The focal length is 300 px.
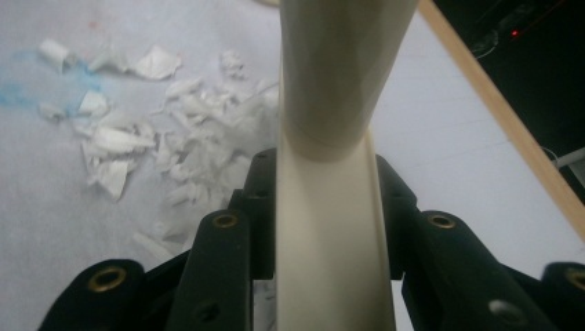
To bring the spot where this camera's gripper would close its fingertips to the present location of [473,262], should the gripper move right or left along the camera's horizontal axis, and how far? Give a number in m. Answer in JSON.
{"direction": "right", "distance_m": 0.027}

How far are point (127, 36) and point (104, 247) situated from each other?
0.454ft

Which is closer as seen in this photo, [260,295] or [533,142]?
[260,295]

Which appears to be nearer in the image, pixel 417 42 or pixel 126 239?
pixel 126 239

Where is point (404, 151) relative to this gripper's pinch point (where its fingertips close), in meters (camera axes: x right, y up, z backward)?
(0.085, 0.018, -0.136)

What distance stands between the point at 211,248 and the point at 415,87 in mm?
292

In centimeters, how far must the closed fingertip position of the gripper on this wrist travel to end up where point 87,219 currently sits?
11.0

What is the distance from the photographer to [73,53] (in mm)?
176

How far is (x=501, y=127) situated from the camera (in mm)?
362

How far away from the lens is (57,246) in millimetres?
131

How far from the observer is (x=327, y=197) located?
0.268 ft

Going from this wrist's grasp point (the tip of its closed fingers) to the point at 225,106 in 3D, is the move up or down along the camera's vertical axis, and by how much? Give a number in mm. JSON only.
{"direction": "up", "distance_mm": 45}

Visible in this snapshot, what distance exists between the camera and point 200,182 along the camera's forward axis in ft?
0.553

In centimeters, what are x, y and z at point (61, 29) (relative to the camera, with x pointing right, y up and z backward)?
(-14.0, 8.2, -18.1)

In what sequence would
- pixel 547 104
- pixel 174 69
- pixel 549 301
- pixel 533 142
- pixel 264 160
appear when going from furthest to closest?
pixel 547 104 > pixel 533 142 > pixel 174 69 > pixel 264 160 > pixel 549 301

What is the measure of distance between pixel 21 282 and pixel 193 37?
6.88 inches

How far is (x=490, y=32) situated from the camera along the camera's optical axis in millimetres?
1628

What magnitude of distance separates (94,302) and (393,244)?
2.61 inches

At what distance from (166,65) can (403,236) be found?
0.184 meters

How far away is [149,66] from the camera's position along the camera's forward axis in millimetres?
192

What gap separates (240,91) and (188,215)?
0.316 feet

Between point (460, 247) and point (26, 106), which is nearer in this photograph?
point (460, 247)

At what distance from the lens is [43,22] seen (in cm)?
17.8

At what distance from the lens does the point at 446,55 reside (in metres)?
0.358

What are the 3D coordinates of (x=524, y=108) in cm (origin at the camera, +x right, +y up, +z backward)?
(117.1, 28.6, -149.4)

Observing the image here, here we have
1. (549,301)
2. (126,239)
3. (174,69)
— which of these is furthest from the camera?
(174,69)

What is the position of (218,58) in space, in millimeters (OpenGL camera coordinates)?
(-53, 78, -218)
